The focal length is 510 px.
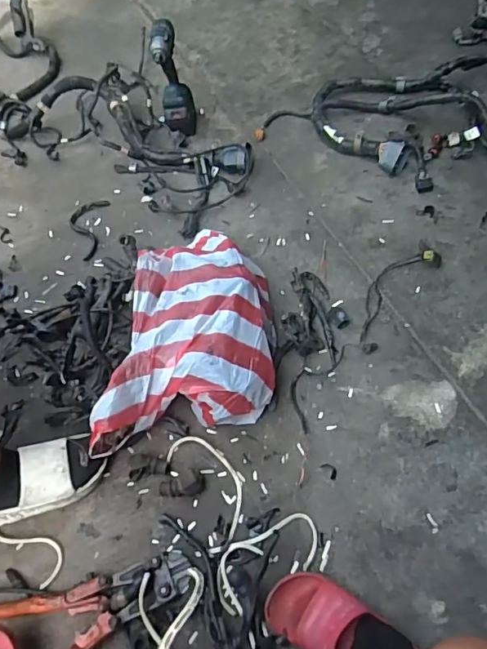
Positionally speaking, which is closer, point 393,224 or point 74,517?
point 74,517

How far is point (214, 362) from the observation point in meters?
0.869

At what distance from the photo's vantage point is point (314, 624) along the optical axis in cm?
77.0

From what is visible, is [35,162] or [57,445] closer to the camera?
[57,445]

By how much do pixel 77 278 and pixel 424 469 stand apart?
858mm

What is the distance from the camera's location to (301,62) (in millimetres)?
1520

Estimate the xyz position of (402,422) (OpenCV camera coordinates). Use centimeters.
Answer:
(29.9, 18.4, 96.2)

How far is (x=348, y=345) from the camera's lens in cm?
104.1

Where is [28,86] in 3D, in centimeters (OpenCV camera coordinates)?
(-66.2, -73.4, 157.3)

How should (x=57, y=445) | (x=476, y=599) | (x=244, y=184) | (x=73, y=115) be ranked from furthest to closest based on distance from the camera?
(x=73, y=115), (x=244, y=184), (x=57, y=445), (x=476, y=599)

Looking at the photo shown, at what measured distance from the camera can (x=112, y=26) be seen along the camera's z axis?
1.695 m

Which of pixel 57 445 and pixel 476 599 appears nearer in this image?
pixel 476 599

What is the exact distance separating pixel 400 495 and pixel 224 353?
39.5 cm

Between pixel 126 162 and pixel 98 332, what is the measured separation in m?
0.577

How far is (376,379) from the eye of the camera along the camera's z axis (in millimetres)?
1008

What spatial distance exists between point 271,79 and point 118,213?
2.041 ft

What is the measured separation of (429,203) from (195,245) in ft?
1.825

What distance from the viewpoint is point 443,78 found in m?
1.331

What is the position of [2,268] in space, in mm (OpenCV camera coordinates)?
(-587, -135, 1242)

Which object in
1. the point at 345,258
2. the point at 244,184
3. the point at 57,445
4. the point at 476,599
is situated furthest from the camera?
the point at 244,184

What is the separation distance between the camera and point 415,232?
115.8 cm

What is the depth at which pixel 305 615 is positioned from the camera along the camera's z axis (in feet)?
2.591

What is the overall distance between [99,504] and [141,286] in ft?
1.335
